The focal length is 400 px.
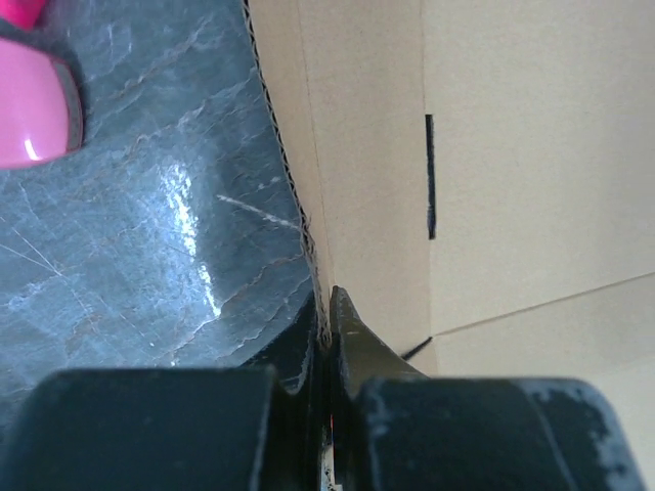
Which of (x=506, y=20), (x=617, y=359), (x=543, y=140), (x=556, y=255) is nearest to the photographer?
(x=506, y=20)

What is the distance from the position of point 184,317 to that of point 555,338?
215 millimetres

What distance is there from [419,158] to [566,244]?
0.11m

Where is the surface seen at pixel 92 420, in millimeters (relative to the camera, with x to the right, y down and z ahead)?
(-19, 14, 32)

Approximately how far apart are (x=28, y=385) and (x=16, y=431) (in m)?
0.20

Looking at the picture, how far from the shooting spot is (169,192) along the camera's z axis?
0.560 ft

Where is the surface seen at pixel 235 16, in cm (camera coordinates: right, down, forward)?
(-3.8, -9.0, 15.5)

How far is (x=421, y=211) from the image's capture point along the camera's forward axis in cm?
19.7

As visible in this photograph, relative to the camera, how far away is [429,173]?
0.629 feet

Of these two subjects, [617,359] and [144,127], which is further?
[617,359]

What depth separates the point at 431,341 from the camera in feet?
0.73

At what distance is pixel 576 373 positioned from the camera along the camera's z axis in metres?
0.25

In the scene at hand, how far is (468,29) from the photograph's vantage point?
0.573 ft

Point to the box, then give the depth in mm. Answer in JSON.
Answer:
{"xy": [491, 154], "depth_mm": 196}

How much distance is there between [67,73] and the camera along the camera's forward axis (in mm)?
142

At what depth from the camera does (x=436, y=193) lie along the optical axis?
196 millimetres

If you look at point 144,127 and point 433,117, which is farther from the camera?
point 433,117

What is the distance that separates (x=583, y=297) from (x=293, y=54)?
8.42 inches
